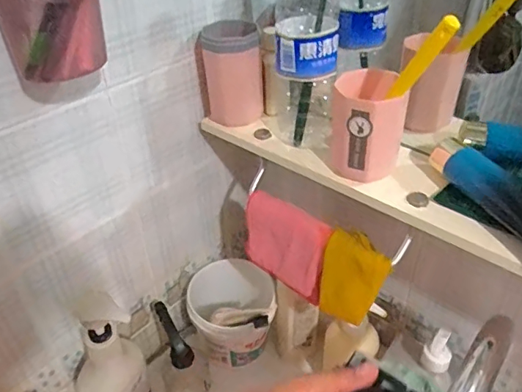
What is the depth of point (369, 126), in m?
0.440
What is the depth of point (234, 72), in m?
0.528
